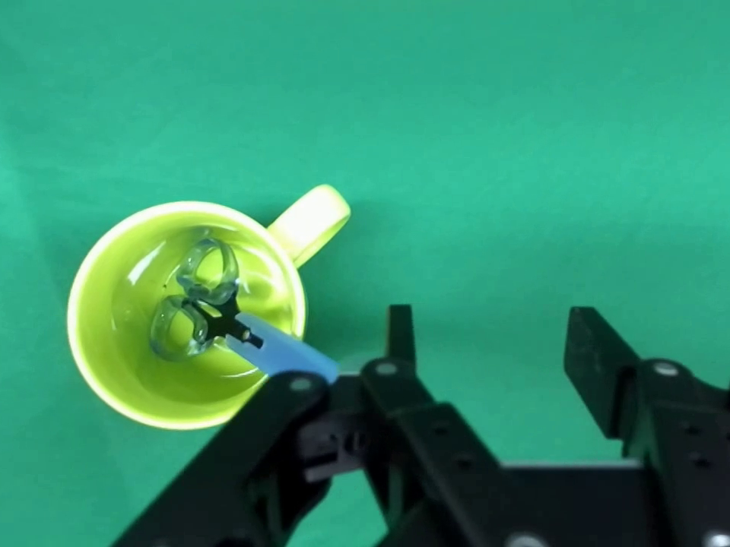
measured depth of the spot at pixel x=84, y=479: 0.30 m
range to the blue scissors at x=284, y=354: 0.21 m
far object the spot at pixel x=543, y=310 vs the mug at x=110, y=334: the spot at pixel x=543, y=310
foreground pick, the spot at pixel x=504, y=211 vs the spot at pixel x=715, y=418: the spot at pixel x=715, y=418
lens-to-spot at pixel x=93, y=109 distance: 0.31 m
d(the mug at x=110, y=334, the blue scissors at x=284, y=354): 0.07 m
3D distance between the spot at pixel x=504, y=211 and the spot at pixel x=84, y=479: 0.27 m
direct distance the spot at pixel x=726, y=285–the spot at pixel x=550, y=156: 0.14 m
